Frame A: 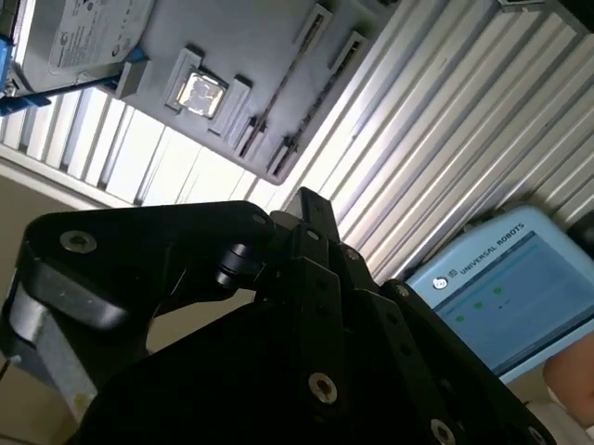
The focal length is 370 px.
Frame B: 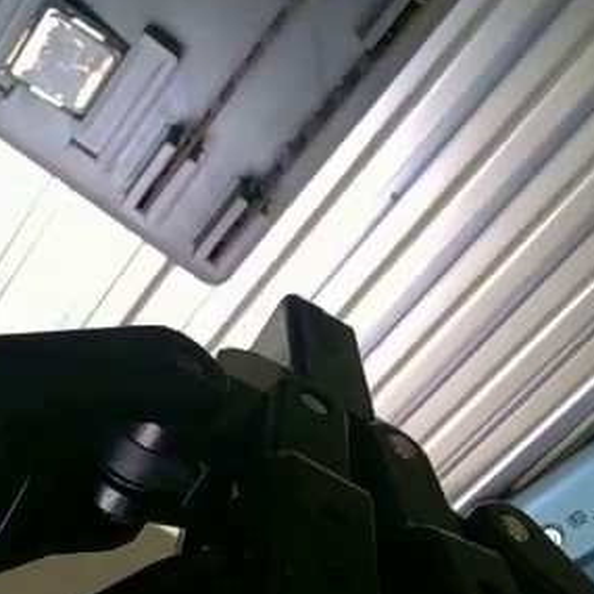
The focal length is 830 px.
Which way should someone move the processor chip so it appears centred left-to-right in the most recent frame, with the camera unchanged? Right
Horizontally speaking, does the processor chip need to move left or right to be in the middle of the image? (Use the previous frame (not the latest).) Right
